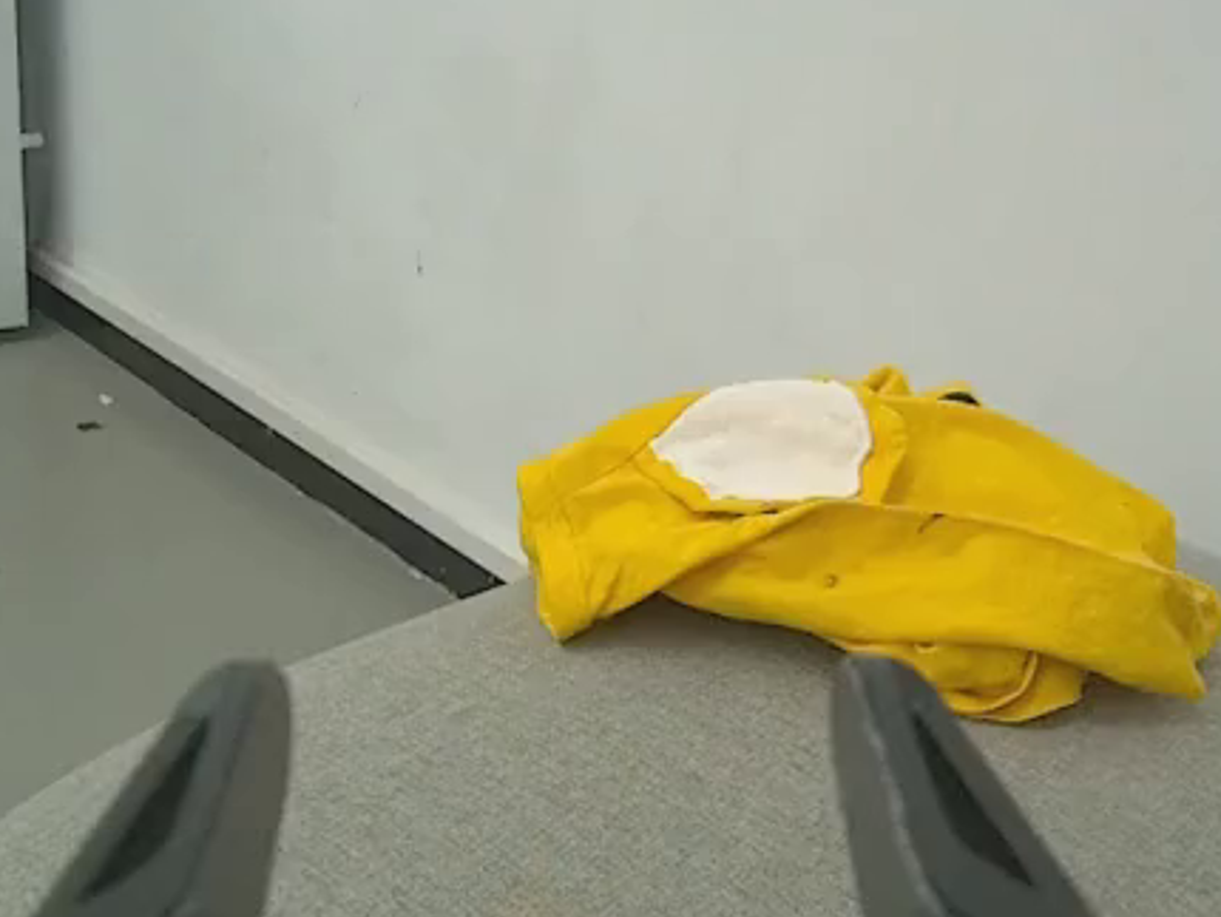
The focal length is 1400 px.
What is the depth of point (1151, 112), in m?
0.68
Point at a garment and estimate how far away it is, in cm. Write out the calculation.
Location: (864, 515)
Endpoints: (527, 467), (1217, 596)
Apparent size = √((1217 − 527)² + (596 − 467)²) = 702 px
True size ≈ 22.5 cm
Depth = focal length × true size ÷ apparent size = 1400 × 22.5 ÷ 702 = 44.9 cm
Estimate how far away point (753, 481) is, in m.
0.45
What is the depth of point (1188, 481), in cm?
71.7
